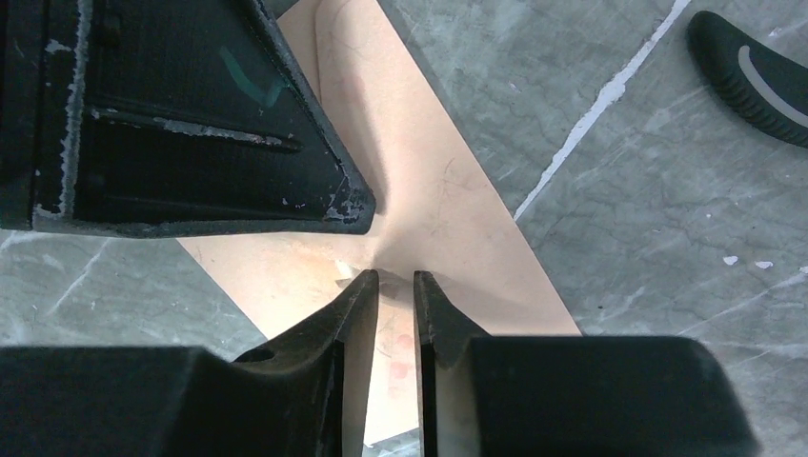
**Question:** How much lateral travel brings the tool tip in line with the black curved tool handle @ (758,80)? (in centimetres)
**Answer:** right by 9.6cm

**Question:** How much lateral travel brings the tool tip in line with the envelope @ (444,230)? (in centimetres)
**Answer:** right by 1.7cm

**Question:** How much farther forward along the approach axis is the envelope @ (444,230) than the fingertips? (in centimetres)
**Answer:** around 0.9cm

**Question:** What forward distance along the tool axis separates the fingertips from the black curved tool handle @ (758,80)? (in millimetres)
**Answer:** around 15mm

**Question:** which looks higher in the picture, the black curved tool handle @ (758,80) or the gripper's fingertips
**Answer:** the black curved tool handle @ (758,80)

